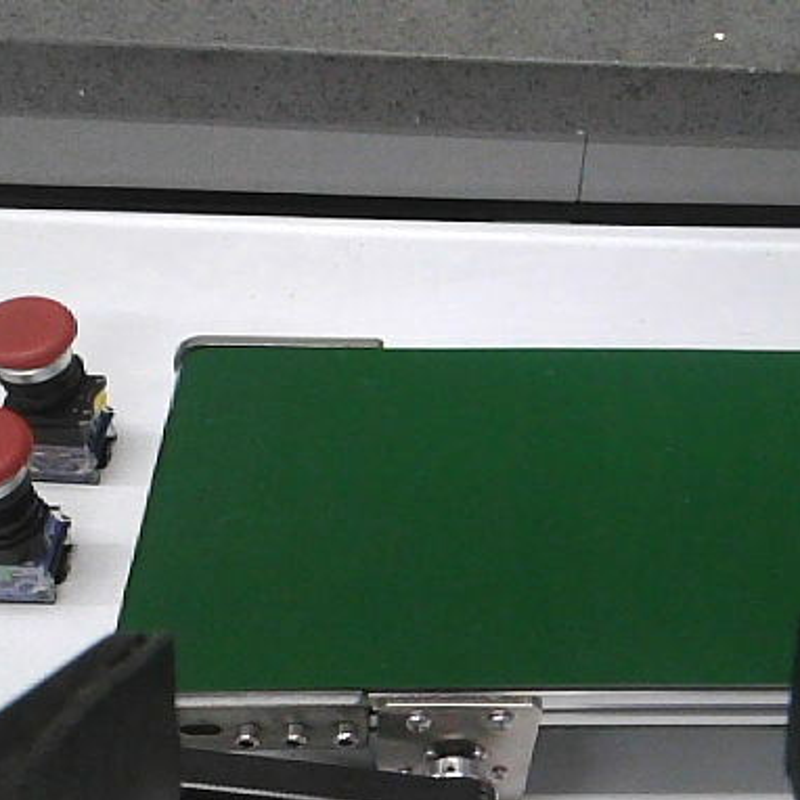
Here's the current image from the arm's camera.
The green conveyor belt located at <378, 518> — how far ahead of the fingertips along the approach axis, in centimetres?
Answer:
~22.3 centimetres
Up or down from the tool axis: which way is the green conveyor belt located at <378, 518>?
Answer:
down
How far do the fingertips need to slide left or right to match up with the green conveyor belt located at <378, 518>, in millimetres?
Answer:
32 millimetres to the left
